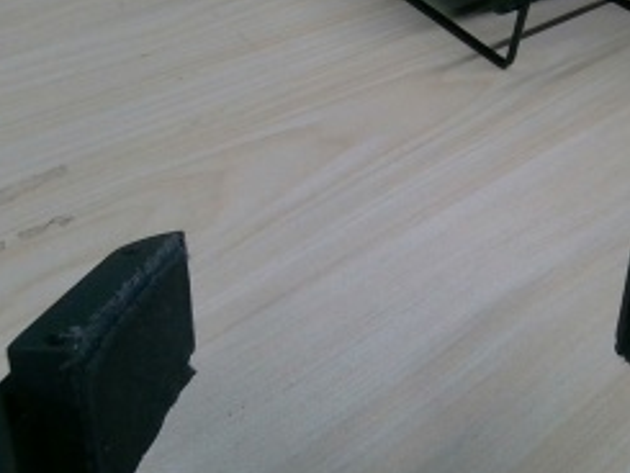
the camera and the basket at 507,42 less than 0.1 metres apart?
no

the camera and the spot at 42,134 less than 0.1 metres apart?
no

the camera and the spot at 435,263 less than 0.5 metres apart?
yes

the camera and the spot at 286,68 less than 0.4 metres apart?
yes

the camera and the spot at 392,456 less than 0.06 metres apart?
no

